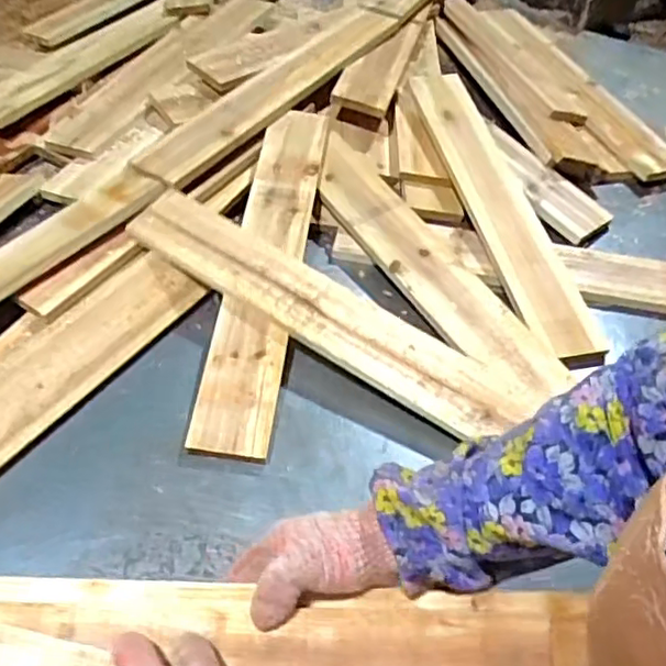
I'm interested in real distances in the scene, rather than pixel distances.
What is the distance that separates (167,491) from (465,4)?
99.1cm

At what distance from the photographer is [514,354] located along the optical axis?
728 millimetres

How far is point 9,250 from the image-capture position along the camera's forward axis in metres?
0.743

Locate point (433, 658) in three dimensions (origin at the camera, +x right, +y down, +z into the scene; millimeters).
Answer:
(69, 223, 462)

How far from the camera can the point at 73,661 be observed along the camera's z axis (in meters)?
0.425

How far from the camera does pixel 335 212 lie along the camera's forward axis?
2.812ft

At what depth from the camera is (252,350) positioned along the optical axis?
0.715 m

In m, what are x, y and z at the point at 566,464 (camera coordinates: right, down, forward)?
(0.147, 0.083, 0.425)

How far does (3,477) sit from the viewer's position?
0.625 m

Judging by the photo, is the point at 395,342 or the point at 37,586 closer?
the point at 37,586

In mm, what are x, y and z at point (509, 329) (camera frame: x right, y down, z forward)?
(196, -4, 751)

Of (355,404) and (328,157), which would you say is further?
(328,157)

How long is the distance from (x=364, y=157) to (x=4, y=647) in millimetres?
727

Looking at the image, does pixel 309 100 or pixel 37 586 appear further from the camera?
pixel 309 100

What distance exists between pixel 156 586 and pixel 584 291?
581 millimetres

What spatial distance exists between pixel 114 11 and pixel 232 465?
3.281 ft

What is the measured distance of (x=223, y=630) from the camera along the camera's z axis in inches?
17.81

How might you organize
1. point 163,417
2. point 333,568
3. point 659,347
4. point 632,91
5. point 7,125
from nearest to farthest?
point 659,347 < point 333,568 < point 163,417 < point 7,125 < point 632,91

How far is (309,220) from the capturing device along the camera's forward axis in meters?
0.837

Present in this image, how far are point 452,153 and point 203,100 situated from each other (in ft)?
1.191

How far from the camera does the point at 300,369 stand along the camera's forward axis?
0.768m

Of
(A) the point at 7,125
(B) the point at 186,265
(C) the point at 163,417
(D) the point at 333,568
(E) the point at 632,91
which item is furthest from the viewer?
(E) the point at 632,91

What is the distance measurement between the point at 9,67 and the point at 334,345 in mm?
774
